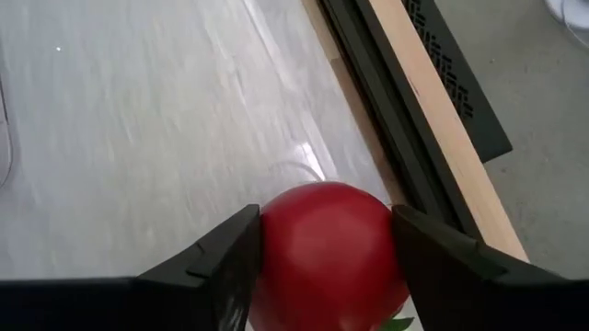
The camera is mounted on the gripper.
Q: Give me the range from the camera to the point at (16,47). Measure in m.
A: 0.168 m
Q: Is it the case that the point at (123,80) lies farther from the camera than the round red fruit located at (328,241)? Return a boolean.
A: true
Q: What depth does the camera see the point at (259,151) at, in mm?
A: 157 mm
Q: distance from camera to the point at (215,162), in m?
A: 0.157 m
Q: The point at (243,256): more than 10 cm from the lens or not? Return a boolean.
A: false
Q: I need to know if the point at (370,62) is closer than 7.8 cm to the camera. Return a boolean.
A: false
